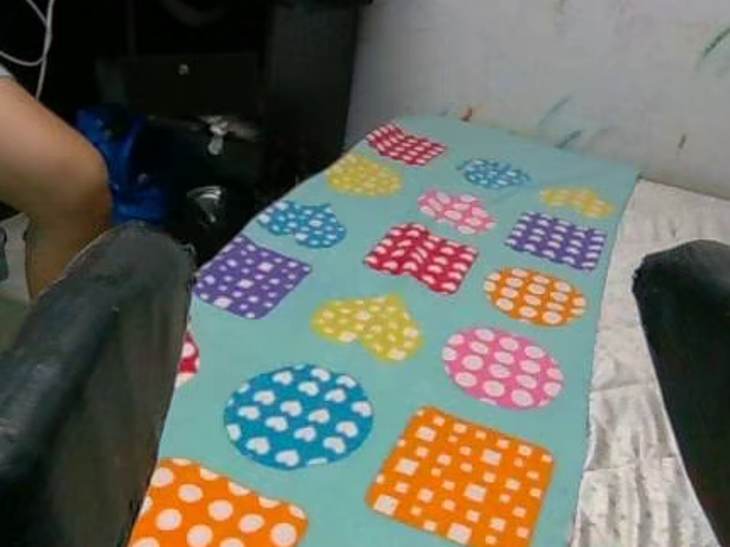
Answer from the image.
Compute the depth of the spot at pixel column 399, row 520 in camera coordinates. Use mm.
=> 546 millimeters.
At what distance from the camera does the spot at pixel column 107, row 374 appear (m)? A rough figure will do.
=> 0.07 meters.
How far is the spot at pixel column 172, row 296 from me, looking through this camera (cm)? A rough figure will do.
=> 9 centimeters.
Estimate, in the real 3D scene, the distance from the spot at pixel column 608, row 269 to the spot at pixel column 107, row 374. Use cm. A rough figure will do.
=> 94 centimeters.
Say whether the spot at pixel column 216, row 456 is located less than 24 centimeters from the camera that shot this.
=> No.
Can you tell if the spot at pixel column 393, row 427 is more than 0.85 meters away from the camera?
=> No.
